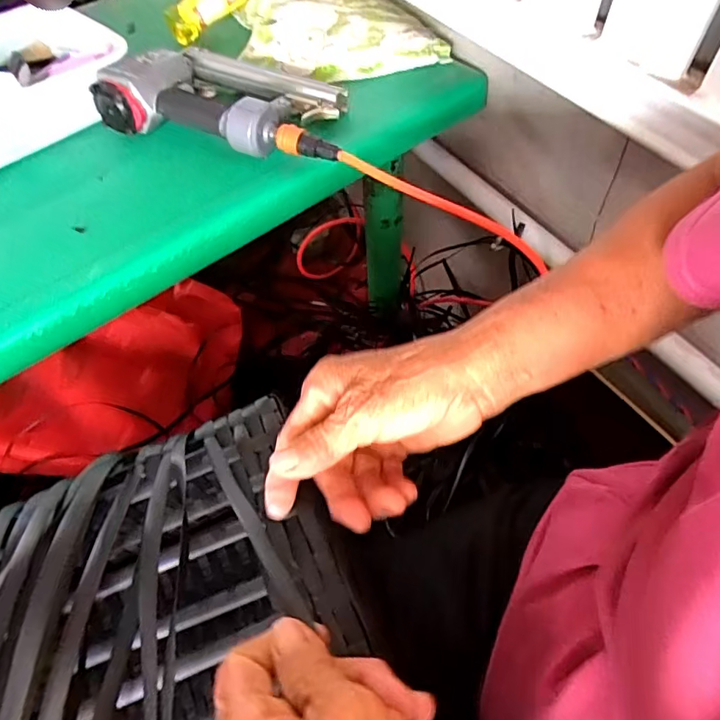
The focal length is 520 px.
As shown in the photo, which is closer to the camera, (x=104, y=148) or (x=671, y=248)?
(x=671, y=248)

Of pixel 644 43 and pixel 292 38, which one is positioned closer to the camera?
pixel 644 43

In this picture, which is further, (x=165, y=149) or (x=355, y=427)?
(x=165, y=149)

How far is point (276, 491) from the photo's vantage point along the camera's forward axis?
276mm

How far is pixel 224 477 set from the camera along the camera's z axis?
0.950ft

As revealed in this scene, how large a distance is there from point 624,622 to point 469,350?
15.2cm

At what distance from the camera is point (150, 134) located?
564 mm

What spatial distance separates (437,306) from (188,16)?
57.5 centimetres

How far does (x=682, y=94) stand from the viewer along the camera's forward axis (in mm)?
401

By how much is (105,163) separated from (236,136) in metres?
0.15

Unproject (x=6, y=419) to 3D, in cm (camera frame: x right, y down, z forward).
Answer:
(-50.9, 8.6, 74.3)

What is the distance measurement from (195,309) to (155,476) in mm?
632

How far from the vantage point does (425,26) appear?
67.4 cm

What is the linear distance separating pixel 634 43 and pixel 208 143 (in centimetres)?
40.9

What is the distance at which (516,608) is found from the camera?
0.34 m

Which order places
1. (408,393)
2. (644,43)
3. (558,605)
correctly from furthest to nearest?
(644,43) > (558,605) > (408,393)

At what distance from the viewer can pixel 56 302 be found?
450mm

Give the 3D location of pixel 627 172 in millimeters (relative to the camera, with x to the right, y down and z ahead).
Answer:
(276, -194, 533)

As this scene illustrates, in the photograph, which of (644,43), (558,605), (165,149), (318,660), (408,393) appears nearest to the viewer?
(318,660)

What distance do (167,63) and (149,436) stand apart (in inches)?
19.18

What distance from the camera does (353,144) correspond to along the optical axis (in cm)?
59.0

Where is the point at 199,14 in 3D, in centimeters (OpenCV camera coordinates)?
(-20.9, -44.9, 67.1)

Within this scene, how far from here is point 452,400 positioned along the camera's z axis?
0.826 ft
